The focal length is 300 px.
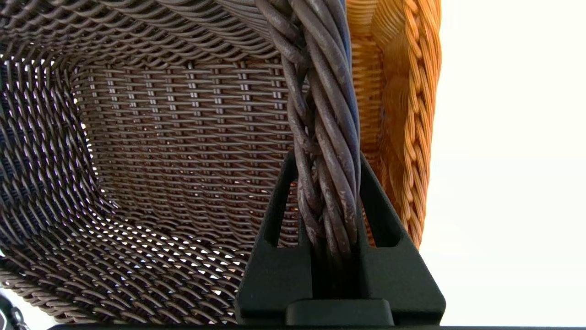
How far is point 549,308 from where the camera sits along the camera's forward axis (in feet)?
0.892

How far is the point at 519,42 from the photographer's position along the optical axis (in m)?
0.223

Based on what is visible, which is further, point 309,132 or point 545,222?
point 545,222

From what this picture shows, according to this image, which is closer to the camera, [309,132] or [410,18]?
[309,132]

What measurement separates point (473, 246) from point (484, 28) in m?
0.194

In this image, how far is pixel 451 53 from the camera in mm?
241

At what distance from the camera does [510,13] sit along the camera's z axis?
0.720ft

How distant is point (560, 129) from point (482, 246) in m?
0.119

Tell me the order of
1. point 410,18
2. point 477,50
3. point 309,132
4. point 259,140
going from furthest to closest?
point 477,50 → point 259,140 → point 410,18 → point 309,132

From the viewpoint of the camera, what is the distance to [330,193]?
8.6 cm

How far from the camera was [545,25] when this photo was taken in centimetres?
21.4

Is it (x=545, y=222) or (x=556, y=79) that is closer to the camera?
(x=556, y=79)

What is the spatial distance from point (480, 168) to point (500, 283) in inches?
4.64

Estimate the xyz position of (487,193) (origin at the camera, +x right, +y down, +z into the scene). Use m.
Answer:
(0.174, 0.024, 0.263)

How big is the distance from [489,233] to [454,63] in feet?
0.520

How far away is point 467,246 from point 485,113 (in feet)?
0.423

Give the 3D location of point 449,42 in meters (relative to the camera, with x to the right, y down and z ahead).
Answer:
(0.127, -0.101, 0.240)

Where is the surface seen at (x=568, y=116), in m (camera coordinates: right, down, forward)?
(0.210, -0.038, 0.225)

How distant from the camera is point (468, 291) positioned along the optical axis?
0.298 meters

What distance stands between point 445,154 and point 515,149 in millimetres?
52

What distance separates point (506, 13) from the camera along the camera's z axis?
220 millimetres

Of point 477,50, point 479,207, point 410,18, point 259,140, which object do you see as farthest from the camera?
point 479,207

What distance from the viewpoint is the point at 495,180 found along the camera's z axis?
0.258m
